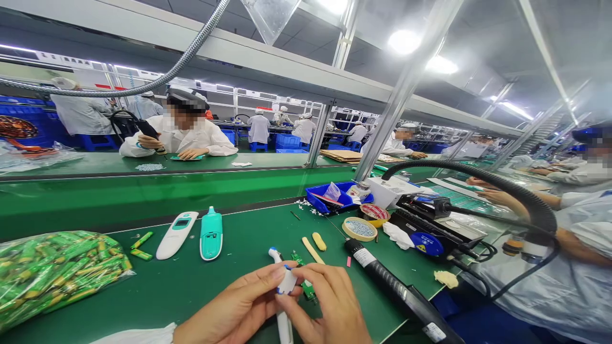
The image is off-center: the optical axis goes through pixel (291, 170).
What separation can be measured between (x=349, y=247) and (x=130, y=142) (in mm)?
1009

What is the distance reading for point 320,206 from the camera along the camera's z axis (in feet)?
1.563

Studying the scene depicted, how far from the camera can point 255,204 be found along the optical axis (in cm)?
46.4

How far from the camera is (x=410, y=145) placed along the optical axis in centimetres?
738.0

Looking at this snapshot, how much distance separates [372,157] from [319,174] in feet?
1.469

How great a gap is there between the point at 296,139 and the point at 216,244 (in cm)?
324.5

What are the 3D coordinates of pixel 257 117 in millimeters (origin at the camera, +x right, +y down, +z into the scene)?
(-693, -1457, 3056)

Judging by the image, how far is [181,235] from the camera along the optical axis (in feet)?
1.020

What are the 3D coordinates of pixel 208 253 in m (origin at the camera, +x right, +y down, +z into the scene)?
(-0.152, 0.205, 0.273)

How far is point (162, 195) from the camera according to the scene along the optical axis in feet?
2.402

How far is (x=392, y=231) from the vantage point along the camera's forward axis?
394 millimetres

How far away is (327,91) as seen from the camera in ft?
2.058

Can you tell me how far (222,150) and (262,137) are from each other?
2491 millimetres

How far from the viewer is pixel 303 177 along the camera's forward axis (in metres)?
0.931

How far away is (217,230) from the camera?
1.071 ft

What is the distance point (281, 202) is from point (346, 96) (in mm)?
669

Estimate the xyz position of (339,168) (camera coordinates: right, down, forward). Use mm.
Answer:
(329, -21, 992)

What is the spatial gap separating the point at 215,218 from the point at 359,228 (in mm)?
378
